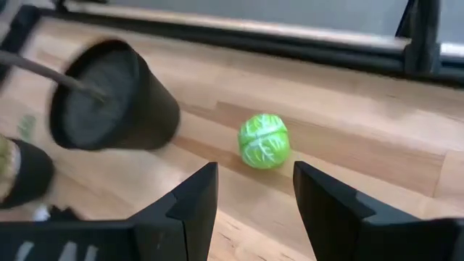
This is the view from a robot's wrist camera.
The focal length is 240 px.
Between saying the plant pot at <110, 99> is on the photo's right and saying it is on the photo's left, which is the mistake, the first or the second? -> the first
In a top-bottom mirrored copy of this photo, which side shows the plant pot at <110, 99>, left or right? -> left
